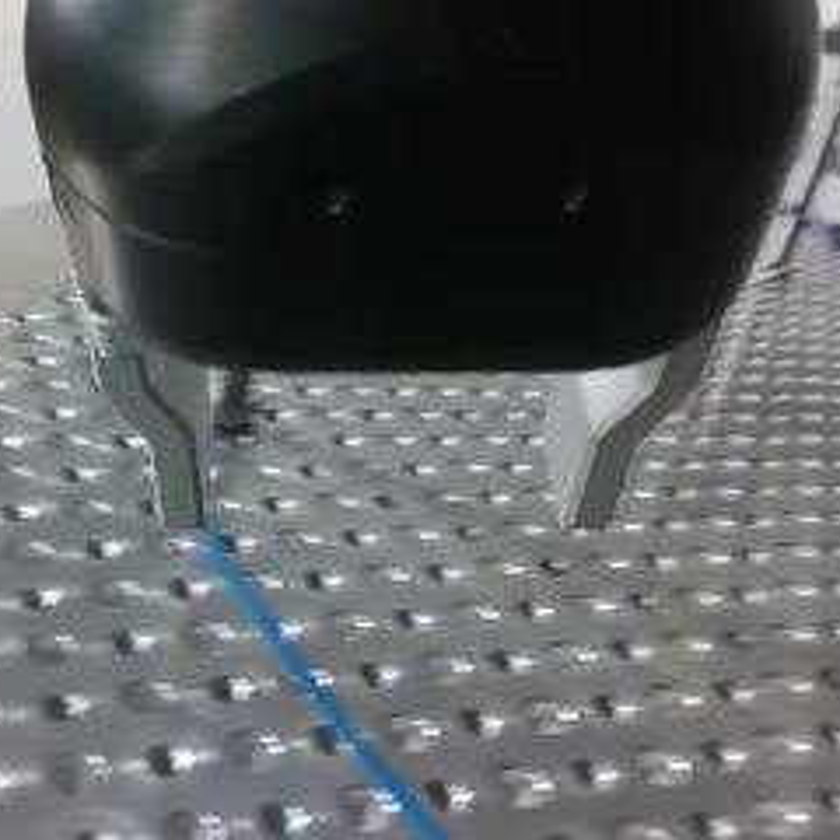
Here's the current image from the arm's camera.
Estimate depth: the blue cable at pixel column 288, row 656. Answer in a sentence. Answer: I'd say 0.194 m.
